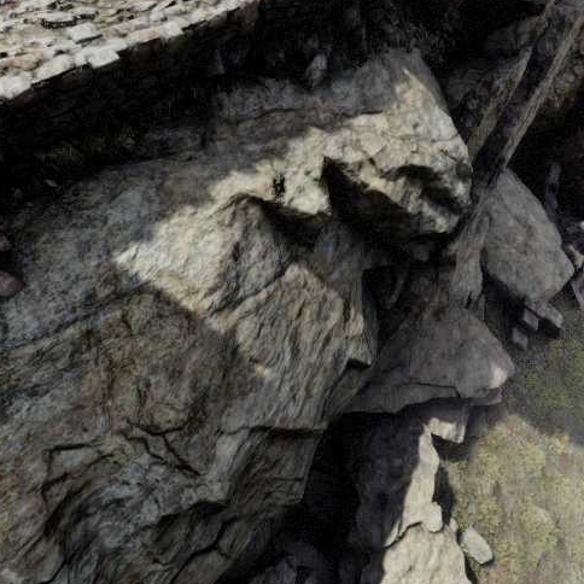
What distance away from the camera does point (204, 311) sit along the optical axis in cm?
394

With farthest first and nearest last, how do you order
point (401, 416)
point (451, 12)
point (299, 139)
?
point (401, 416)
point (451, 12)
point (299, 139)

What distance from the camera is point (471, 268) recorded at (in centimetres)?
1168

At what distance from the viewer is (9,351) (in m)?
3.24

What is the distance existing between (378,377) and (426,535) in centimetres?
366

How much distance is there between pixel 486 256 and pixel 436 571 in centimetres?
1153

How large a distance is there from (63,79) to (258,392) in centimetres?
336

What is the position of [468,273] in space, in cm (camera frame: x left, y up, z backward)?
(-541, 57, -1150)

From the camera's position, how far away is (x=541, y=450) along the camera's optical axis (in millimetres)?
13850

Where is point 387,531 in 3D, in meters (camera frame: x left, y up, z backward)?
(-2.13, -5.29, -8.31)

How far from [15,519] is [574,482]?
18.1 metres

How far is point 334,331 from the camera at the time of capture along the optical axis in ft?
18.5

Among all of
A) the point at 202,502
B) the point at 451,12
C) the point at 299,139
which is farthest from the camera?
the point at 451,12

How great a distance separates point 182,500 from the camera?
12.1 feet

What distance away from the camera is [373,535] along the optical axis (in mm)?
8300

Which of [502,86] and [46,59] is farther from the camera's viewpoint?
[502,86]

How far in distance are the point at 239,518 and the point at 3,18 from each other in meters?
5.39

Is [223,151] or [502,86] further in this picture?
[502,86]

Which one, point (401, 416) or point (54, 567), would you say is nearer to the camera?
point (54, 567)

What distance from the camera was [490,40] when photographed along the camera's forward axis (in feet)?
25.4

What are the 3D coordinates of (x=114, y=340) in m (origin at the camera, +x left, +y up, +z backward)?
(1.59, -0.44, -3.57)

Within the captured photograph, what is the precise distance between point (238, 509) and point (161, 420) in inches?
75.4

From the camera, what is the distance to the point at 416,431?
9.69 meters
